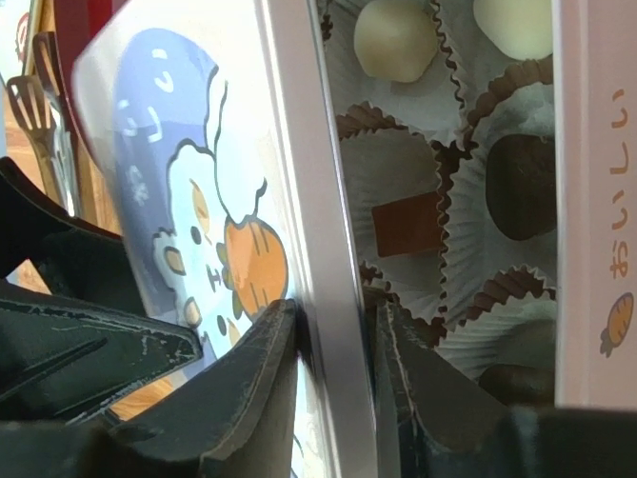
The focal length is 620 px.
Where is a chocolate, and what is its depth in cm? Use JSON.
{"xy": [520, 164], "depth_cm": 19.1}
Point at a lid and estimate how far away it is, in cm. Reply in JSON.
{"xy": [203, 105], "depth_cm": 16.8}
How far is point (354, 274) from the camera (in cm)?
14.0
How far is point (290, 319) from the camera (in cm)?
12.8
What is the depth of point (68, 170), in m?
0.537
